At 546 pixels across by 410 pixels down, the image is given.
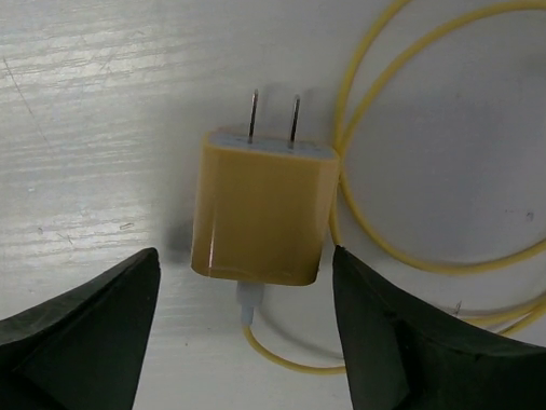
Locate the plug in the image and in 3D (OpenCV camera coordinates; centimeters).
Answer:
(261, 210), at (-0.3, 0.2, 12.4)

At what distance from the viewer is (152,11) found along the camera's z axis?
0.126 metres

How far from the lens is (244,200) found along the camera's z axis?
0.402 ft

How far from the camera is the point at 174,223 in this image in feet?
0.497

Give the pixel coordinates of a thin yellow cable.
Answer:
[423,263]

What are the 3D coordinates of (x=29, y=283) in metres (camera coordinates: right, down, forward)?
(-0.093, 0.030, 0.158)

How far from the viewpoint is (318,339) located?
0.173 metres

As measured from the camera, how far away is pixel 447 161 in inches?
5.80

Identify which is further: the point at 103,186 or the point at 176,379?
the point at 176,379

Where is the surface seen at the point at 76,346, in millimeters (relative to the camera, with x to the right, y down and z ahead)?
(-40, 29, 83)

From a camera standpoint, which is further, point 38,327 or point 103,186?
point 103,186

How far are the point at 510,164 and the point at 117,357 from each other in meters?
0.140

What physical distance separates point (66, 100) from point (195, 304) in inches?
3.42

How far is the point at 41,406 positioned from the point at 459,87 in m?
0.141

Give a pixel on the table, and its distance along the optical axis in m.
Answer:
[36, 112], 0.135 m

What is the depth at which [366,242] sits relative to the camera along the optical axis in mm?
157

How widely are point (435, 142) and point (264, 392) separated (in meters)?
0.124

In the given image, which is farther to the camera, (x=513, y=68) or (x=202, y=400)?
(x=202, y=400)

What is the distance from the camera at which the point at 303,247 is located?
0.424 feet

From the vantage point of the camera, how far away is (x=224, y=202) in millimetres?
123
